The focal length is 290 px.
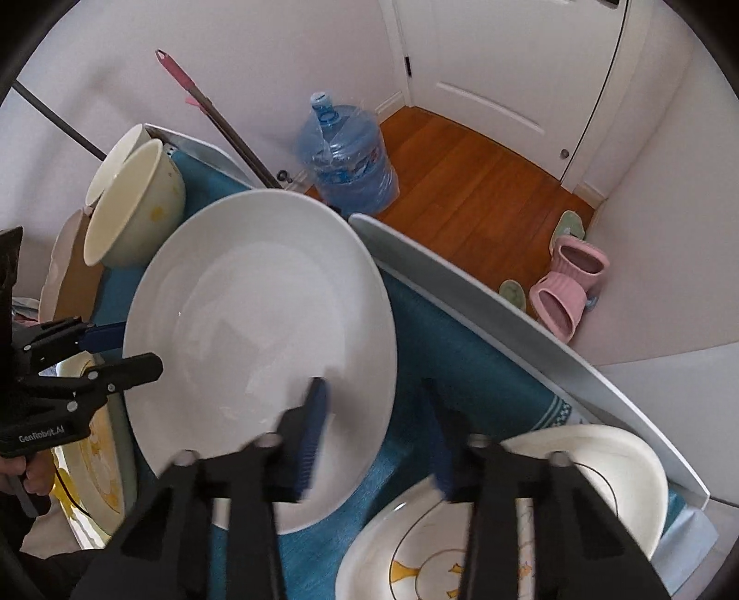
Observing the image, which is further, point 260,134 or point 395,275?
point 260,134

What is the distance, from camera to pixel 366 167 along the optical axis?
0.711m

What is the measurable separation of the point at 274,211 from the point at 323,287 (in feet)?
0.158

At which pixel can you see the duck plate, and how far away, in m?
(440,536), 0.098 m

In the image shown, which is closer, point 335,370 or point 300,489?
point 300,489

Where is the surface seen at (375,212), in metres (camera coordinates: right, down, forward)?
(0.030, -0.354, 0.921)

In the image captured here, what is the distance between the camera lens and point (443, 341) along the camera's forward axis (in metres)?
0.118

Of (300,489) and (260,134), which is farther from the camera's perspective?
(260,134)

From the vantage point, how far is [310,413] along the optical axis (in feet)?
0.299

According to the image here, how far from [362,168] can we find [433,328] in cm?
71.5

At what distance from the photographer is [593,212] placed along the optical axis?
81.2cm

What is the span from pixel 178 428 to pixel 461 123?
1.398 metres

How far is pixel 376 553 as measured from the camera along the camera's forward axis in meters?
0.096

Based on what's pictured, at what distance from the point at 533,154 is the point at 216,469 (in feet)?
4.344

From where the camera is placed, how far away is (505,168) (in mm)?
921

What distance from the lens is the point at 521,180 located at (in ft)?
2.954

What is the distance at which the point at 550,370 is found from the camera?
0.313 feet

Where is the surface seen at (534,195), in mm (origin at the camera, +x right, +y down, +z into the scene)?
(639, -464, 880)
